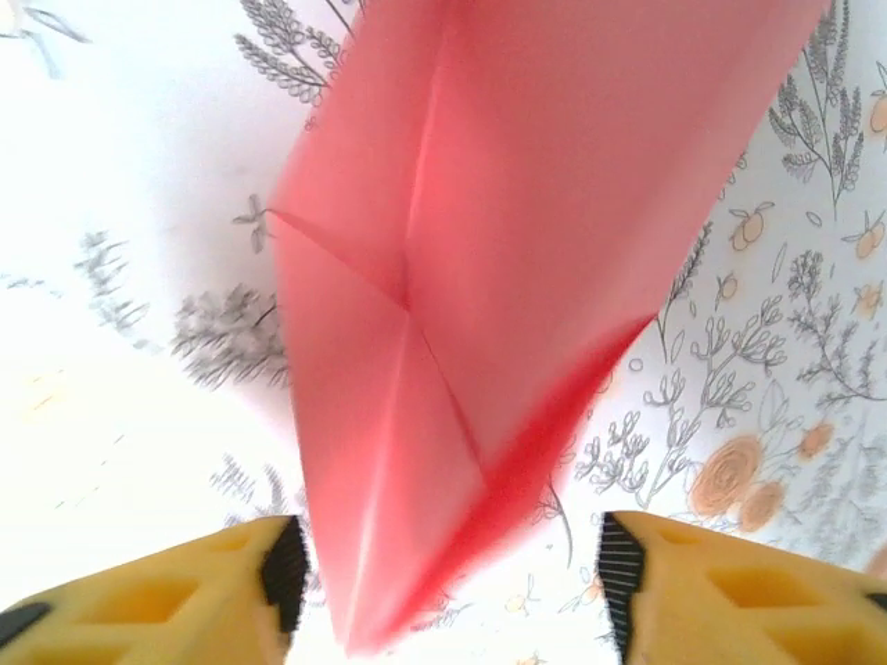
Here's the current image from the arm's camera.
move needed by the fingertips to reach the paper plane at column 431, row 319, gripper frame
[m] Tell me briefly.
=> 0.005 metres left, 0.019 metres up and 0.050 metres forward in the hand's frame.
